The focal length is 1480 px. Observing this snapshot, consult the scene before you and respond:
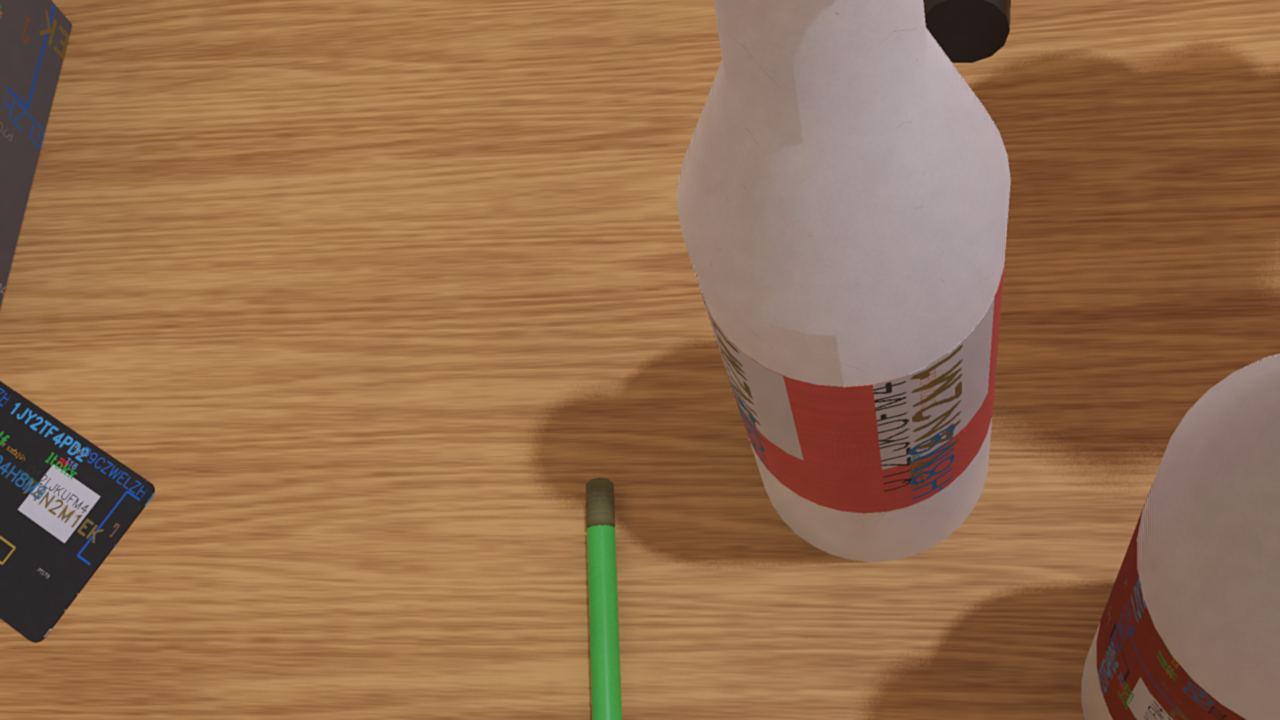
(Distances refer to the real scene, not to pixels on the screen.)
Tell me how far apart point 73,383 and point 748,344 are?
257 millimetres

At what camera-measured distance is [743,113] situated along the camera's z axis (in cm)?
23.1

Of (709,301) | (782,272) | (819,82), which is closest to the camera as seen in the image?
(819,82)

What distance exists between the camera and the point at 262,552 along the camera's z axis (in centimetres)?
41.3

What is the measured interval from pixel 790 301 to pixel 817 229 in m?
0.018

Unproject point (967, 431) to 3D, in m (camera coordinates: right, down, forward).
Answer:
(0.071, 0.016, 0.322)

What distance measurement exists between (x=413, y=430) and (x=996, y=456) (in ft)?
0.528

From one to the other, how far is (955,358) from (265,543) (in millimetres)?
218

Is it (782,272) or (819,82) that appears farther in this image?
(782,272)

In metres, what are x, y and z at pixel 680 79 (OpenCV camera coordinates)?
(0.012, -0.086, 0.452)

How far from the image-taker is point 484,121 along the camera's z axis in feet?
1.507

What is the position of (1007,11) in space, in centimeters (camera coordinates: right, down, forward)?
(8.9, -8.5, 36.0)

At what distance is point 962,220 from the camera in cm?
24.8

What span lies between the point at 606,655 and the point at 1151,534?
172mm

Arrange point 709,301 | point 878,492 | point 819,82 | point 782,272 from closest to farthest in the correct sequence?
point 819,82, point 782,272, point 709,301, point 878,492

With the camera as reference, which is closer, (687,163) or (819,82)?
(819,82)

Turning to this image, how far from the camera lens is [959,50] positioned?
36.9cm

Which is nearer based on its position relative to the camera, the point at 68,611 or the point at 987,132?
the point at 987,132

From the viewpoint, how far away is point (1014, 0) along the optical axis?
44.2 cm

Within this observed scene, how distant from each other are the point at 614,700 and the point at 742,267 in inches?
6.14

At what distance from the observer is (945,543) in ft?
1.241

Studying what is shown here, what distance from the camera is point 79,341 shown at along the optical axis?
0.453m

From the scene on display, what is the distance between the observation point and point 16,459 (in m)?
0.439
